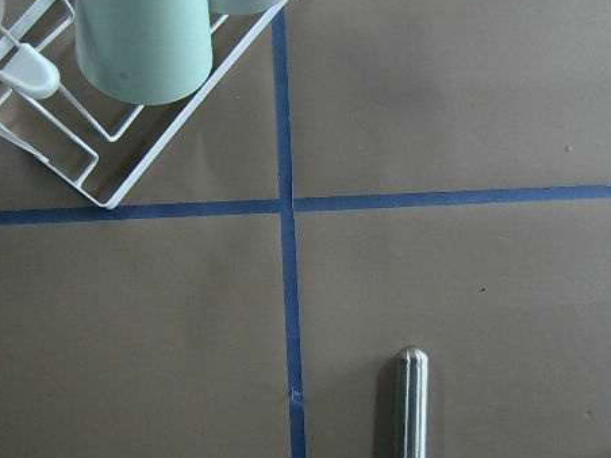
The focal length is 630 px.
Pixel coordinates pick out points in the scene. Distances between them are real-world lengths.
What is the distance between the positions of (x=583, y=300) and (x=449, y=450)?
0.467 feet

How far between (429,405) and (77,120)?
31.5 cm

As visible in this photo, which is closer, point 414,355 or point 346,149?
point 414,355

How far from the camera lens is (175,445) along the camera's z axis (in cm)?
42.4

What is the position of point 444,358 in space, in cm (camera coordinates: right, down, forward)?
(9.7, 9.1, 43.1)

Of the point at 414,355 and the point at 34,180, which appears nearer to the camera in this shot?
the point at 414,355

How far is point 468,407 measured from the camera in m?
0.427

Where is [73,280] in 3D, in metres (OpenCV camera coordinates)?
(-0.159, 0.035, 0.438)

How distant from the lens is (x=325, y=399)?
0.428m

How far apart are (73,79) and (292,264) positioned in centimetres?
20.0

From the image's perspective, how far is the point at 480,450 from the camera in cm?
42.3

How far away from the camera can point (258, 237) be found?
0.442m

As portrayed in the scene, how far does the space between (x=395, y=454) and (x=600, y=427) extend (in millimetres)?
148

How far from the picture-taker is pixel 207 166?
1.471 feet

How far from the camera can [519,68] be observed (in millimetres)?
457

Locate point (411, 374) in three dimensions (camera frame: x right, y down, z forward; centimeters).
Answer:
(7.1, 9.8, 41.3)

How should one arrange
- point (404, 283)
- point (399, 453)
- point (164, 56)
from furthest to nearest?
point (404, 283)
point (399, 453)
point (164, 56)

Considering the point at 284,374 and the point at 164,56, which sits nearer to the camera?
the point at 164,56

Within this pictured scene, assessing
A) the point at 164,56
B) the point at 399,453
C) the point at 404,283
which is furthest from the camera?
the point at 404,283

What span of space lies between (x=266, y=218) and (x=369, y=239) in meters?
0.074

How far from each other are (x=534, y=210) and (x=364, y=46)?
170 millimetres

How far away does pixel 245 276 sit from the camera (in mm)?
439

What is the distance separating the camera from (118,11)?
0.315 meters
